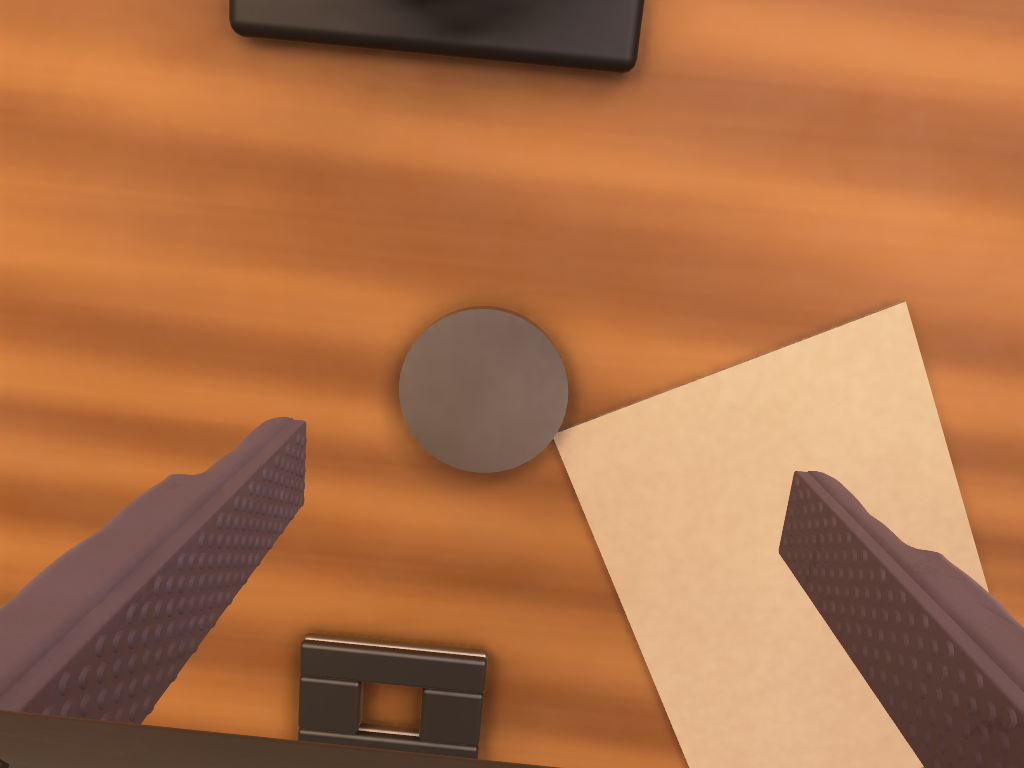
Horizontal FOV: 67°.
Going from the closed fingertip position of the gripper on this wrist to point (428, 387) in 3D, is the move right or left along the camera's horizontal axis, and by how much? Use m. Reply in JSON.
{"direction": "left", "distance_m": 0.040}

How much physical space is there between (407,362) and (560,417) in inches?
2.41

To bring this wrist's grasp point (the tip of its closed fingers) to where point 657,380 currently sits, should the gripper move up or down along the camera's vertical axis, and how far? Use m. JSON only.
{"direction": "up", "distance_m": 0.029}

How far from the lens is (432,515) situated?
0.31 metres

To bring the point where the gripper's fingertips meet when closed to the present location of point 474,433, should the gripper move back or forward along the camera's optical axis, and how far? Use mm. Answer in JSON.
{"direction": "forward", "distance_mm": 89}

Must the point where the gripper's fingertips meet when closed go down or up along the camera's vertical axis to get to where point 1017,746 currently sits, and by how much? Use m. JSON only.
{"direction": "down", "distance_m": 0.023}

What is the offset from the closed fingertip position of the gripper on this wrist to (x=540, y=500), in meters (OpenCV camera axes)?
(0.003, 0.019, 0.104)

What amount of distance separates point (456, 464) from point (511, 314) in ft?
0.20

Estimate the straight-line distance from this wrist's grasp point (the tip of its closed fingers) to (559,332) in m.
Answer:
0.10

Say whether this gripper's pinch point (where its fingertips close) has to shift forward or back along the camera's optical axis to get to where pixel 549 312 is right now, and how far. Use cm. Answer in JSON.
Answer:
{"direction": "forward", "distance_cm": 8.5}

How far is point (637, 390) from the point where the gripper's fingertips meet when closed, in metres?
0.10

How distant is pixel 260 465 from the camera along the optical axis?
170 mm

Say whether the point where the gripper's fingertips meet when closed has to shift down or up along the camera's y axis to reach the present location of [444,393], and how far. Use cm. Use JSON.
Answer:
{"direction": "up", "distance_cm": 2.4}

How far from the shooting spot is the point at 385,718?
1.107ft

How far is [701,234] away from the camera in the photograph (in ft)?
0.93

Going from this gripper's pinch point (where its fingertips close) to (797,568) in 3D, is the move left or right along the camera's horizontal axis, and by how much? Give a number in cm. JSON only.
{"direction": "right", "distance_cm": 6.2}

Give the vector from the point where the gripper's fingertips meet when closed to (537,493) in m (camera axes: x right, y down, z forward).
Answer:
(0.001, 0.016, 0.103)

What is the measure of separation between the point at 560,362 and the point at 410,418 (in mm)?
61

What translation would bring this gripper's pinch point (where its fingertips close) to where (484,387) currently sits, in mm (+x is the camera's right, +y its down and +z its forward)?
(-19, -26, 84)

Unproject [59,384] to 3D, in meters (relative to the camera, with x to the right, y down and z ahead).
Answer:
(-0.178, 0.000, 0.303)
